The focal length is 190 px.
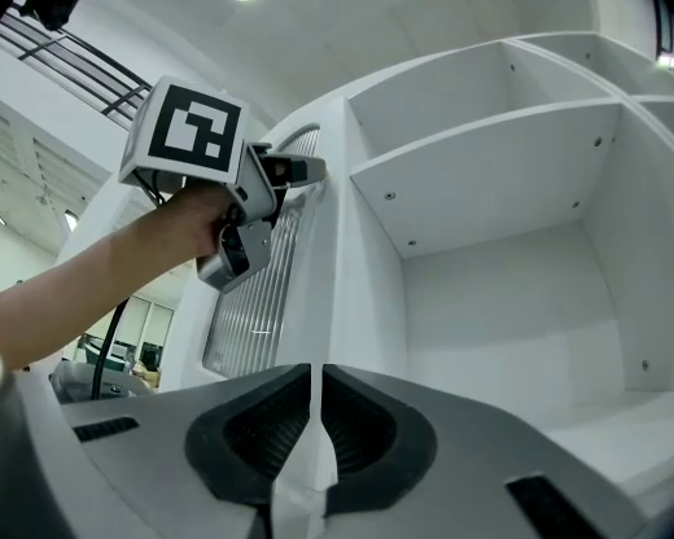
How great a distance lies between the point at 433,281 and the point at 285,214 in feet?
0.953

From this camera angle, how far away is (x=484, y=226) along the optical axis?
29.9 cm

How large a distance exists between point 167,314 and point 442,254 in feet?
23.107

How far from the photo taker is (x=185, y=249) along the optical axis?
139 mm

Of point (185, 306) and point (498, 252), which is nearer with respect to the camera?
point (498, 252)

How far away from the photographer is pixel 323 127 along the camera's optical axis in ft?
1.095

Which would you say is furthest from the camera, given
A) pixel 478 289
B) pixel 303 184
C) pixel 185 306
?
pixel 185 306

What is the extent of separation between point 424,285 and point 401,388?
0.321 metres

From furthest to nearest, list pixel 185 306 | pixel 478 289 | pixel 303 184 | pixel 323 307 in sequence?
pixel 185 306 > pixel 478 289 > pixel 303 184 > pixel 323 307

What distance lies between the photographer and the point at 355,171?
23.6 cm

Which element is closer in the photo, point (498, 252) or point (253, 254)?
point (253, 254)

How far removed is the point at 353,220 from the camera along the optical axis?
21.8 centimetres

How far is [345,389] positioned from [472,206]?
31.1 cm

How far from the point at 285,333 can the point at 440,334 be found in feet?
0.893

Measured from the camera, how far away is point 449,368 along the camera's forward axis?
282 mm

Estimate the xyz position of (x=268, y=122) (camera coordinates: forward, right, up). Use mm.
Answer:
(2708, -1080, 2472)

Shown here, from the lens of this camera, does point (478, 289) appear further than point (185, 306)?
No

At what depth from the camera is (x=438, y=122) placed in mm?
409

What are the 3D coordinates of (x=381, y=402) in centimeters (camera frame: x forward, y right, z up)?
(6.4, 1.8, -4.9)

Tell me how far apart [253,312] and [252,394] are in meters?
0.172

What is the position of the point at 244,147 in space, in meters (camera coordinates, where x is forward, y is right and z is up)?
(0.117, -0.064, 0.088)

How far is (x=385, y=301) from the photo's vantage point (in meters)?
0.264

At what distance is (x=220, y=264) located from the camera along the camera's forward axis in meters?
0.162
